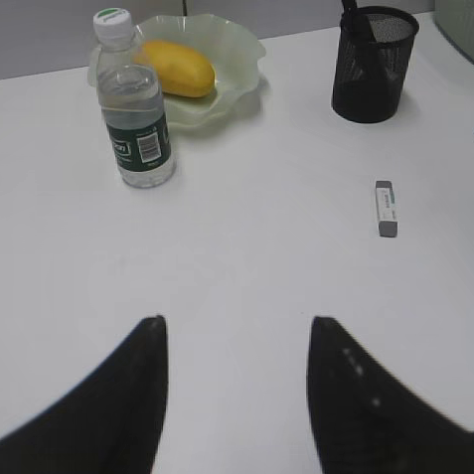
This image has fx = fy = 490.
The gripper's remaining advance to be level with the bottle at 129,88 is 0.33 metres.
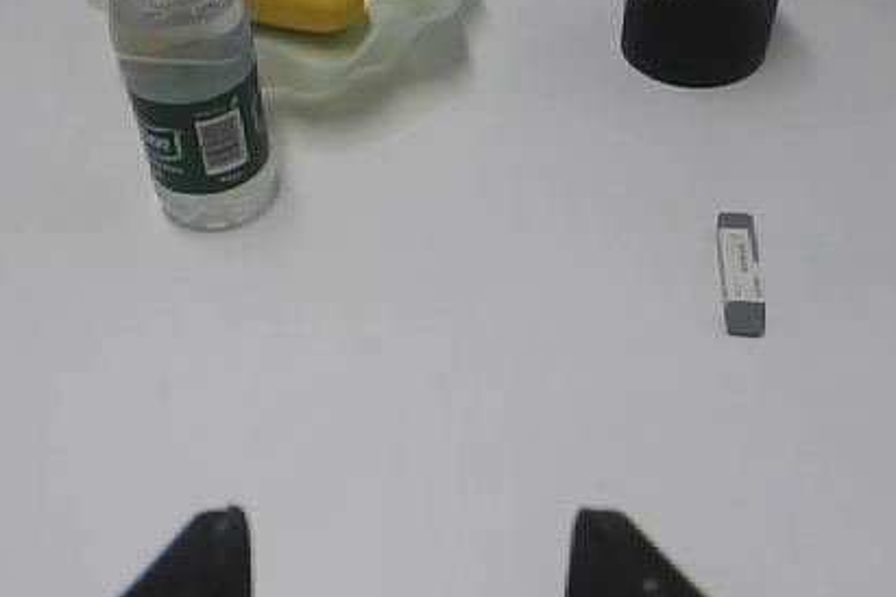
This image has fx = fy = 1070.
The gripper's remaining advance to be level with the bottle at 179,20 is 0.33 metres.
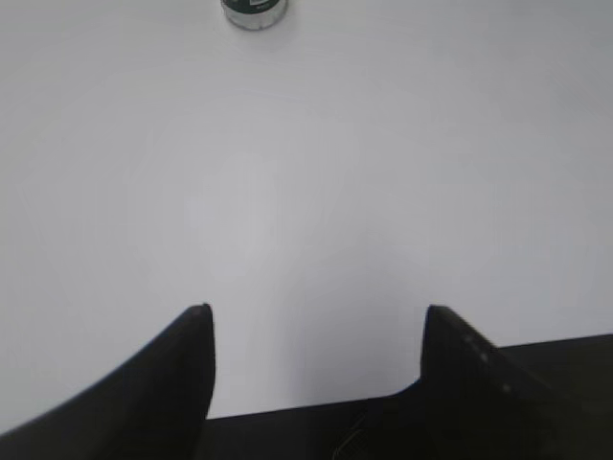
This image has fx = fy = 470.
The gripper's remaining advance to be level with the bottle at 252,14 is 0.34 metres.
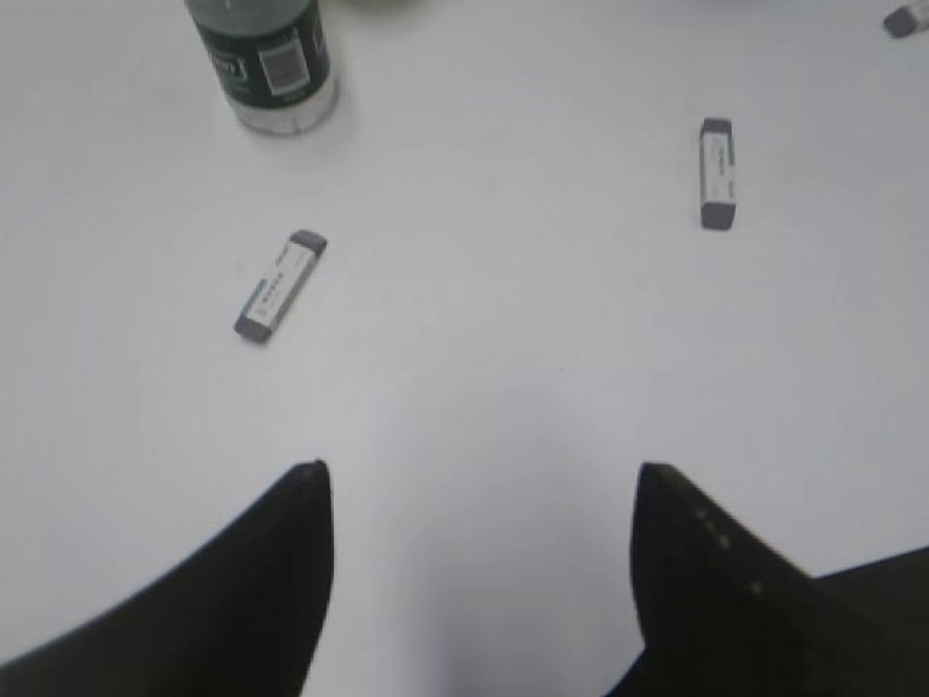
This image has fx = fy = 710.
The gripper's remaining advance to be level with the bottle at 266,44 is 0.25 metres.
